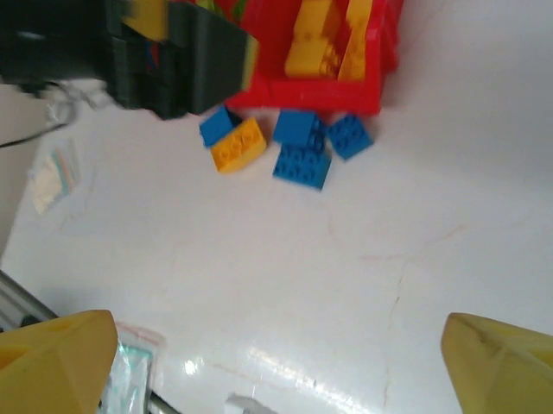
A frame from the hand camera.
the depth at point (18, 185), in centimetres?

~65.3cm

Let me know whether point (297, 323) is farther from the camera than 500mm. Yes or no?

No

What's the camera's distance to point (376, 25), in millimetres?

~247mm

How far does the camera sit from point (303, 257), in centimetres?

~32.3cm

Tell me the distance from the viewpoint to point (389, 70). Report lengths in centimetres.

~30.9cm

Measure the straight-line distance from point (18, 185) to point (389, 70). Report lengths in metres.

~0.699m

